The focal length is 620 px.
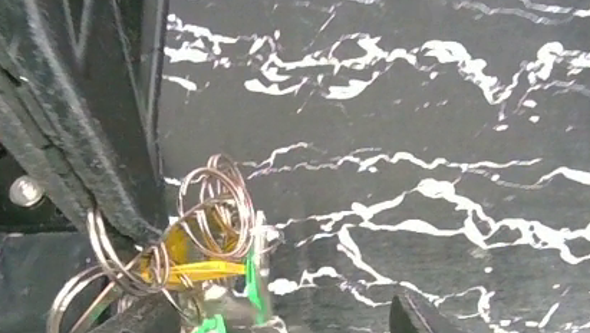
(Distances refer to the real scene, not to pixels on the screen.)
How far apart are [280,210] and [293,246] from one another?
24 millimetres

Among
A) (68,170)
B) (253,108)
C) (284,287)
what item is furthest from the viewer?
(253,108)

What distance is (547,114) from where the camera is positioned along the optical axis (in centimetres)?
40.1

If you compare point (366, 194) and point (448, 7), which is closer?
point (366, 194)

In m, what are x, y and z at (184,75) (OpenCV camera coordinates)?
(-0.072, -0.058, 0.416)

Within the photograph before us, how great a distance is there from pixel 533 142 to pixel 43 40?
34.1cm

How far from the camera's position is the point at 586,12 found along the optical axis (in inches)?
17.48

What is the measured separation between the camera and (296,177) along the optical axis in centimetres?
37.8

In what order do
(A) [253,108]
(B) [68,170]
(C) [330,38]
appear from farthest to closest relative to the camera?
(C) [330,38]
(A) [253,108]
(B) [68,170]

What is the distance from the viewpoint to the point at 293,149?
387mm

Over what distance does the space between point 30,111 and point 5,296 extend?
268 mm

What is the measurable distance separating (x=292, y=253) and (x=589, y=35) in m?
0.261

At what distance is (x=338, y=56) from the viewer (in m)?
0.424

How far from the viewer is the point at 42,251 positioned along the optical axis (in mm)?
355

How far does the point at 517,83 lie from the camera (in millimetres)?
413

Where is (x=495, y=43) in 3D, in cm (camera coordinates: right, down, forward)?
(13.7, -8.3, 42.9)

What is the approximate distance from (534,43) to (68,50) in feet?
1.249

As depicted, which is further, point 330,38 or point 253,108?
point 330,38

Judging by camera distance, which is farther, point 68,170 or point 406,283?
point 406,283

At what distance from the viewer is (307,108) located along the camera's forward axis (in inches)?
15.87

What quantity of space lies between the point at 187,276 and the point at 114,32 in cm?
5.7

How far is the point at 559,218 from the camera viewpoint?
1.194 ft

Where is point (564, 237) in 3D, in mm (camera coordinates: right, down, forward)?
(159, 42, 358)
